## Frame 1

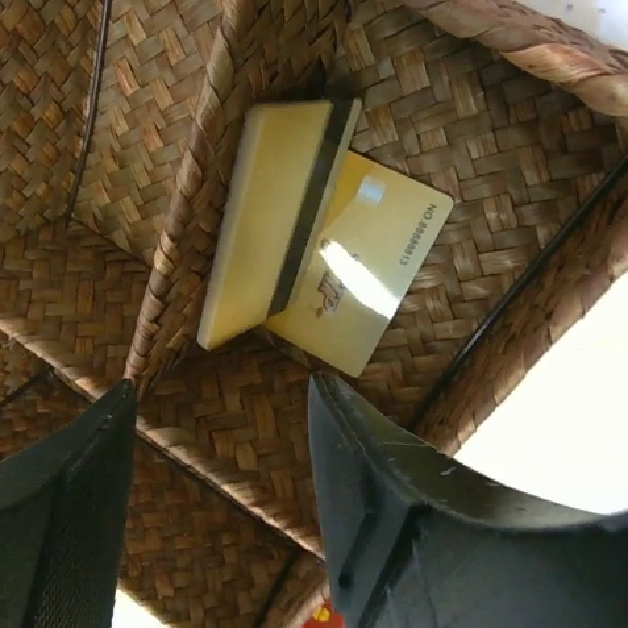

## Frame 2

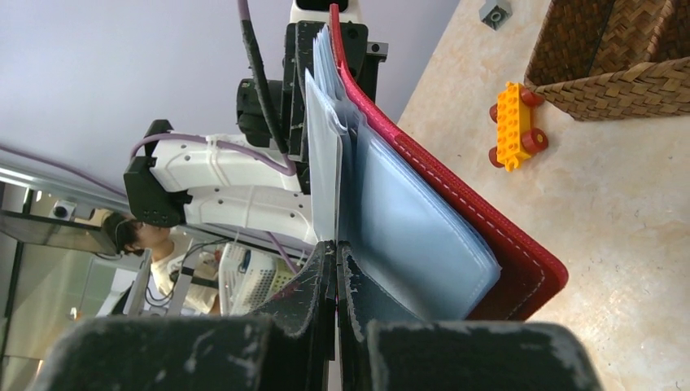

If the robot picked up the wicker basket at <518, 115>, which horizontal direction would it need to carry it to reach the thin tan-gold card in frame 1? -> left
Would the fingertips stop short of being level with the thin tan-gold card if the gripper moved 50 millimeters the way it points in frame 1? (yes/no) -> Yes
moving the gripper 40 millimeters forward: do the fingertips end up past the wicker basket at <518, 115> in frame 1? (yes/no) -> No
